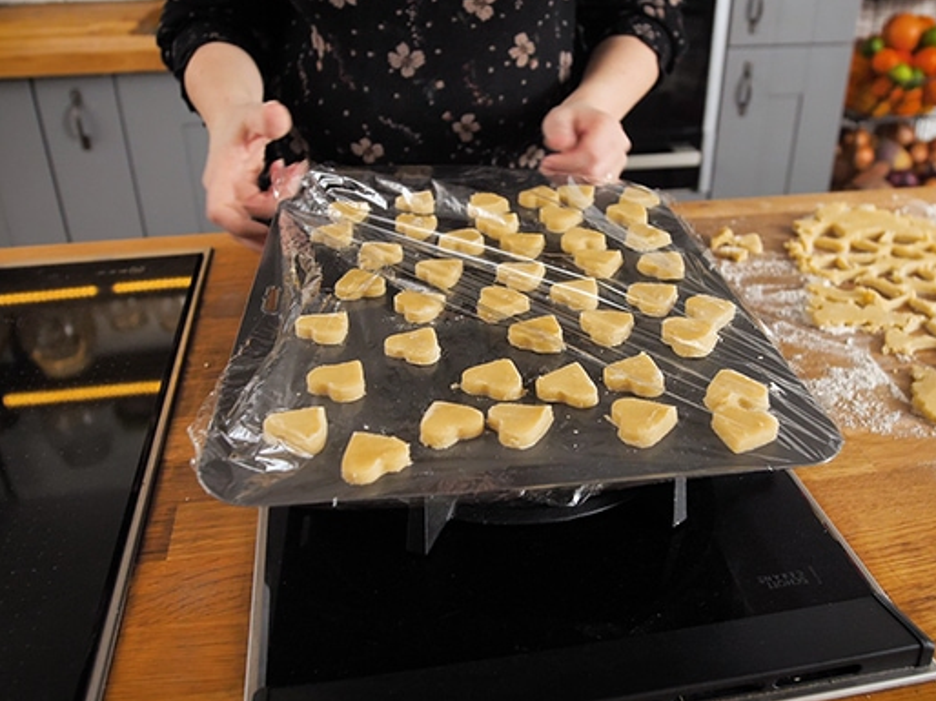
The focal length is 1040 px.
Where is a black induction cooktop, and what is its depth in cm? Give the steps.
Pixel: (576, 609)
Opposite edges: (254, 614), (920, 630)
Size in pixels = √((920 - 254)² + (630 - 614)²) = 666 px
Actual size ≈ 37.0 cm
Depth = focal length · actual size / size in pixels = 1040 · 37.0 / 666 = 57.8 cm
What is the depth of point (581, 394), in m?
0.63
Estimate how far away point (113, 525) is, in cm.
63.4
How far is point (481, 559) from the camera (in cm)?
60.6
